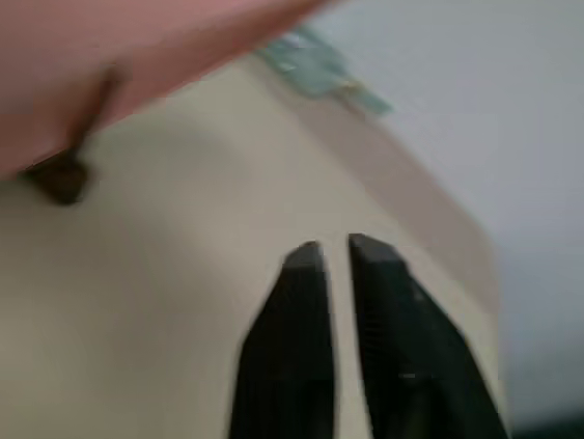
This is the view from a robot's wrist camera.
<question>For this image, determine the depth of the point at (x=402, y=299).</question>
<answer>In camera coordinates, the point at (x=402, y=299) has a depth of 6.9 centimetres.</answer>
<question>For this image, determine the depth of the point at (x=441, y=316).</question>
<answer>In camera coordinates, the point at (x=441, y=316) has a depth of 6.9 centimetres.</answer>
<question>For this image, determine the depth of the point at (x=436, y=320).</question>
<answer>In camera coordinates, the point at (x=436, y=320) has a depth of 6.7 centimetres.</answer>
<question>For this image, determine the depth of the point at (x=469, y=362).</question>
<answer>In camera coordinates, the point at (x=469, y=362) has a depth of 6.3 centimetres.</answer>
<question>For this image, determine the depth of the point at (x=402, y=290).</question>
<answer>In camera coordinates, the point at (x=402, y=290) has a depth of 7.1 centimetres.</answer>
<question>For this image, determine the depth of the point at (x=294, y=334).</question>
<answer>In camera coordinates, the point at (x=294, y=334) has a depth of 6.5 centimetres.</answer>
